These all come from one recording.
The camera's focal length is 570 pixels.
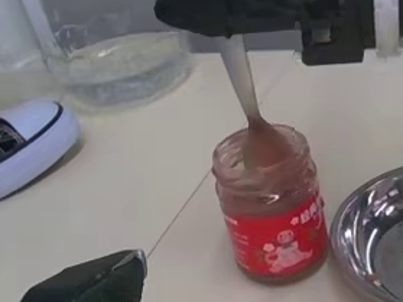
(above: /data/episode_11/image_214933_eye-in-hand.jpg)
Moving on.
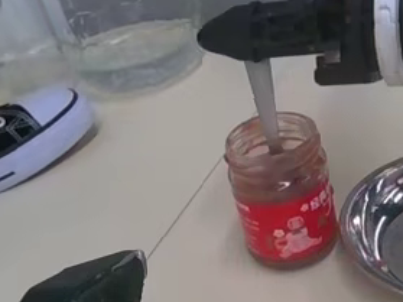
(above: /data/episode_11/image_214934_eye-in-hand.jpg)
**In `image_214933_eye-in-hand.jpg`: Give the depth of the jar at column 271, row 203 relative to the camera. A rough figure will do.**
32 centimeters

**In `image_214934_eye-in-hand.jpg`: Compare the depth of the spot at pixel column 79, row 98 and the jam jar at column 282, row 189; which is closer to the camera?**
the jam jar at column 282, row 189

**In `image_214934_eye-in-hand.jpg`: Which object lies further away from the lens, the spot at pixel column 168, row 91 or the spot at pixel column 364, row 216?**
the spot at pixel column 168, row 91

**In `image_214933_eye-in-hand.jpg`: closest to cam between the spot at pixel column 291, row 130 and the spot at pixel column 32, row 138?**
the spot at pixel column 291, row 130

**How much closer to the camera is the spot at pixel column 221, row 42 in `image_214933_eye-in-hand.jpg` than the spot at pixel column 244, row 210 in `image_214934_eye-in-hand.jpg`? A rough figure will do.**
7 centimeters

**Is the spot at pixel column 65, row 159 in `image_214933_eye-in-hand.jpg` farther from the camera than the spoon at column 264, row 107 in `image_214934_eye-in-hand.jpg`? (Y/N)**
Y

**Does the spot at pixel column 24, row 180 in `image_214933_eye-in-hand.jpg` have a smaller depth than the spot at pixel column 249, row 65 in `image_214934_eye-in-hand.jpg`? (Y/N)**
N

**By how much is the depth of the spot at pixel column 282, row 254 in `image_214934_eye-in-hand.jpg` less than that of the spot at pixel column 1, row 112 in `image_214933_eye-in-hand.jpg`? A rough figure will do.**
27 centimeters

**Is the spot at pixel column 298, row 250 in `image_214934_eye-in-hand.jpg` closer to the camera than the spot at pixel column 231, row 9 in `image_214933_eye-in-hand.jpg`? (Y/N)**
N

